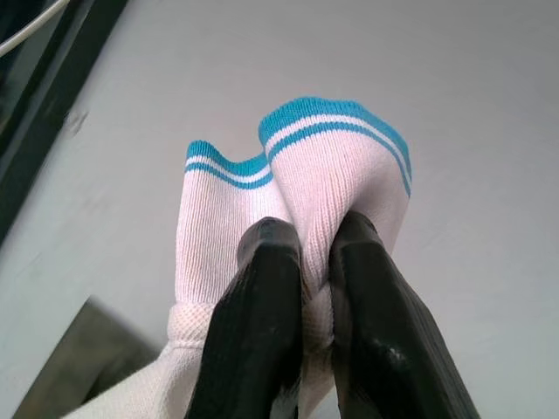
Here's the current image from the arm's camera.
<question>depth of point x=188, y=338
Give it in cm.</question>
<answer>8.6</answer>
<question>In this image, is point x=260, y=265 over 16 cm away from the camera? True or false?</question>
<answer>false</answer>
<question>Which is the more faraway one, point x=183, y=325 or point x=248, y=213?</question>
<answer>point x=248, y=213</answer>
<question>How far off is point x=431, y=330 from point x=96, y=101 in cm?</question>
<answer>64.4</answer>
